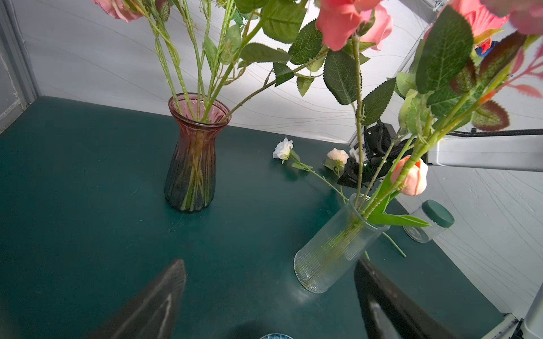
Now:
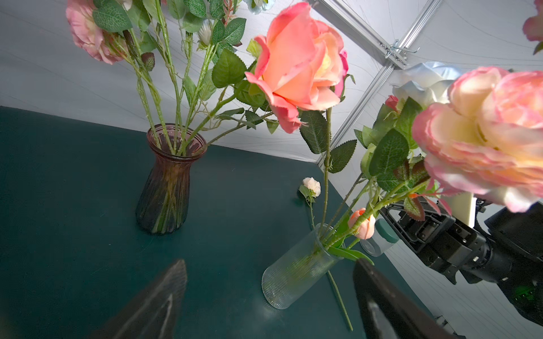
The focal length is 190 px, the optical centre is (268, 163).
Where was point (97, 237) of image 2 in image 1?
[129, 213]
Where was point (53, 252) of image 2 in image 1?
[89, 226]
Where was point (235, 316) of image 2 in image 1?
[268, 298]
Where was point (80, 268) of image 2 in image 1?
[114, 242]
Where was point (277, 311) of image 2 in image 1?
[313, 295]
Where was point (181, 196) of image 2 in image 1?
[207, 171]
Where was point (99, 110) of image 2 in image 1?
[127, 94]
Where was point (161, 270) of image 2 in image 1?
[191, 247]
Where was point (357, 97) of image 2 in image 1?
[395, 65]
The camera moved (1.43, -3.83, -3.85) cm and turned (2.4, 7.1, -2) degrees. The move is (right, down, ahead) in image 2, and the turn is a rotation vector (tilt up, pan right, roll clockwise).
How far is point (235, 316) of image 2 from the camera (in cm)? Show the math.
Match in image 1: (268, 298)
Lens distortion: small, but non-square pixels can throw off triangulation
Depth by eye: about 36.8 cm
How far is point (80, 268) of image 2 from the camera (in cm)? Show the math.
Match in image 1: (114, 242)
Lens distortion: small, but non-square pixels can throw off triangulation
Depth by eye: about 32.0 cm
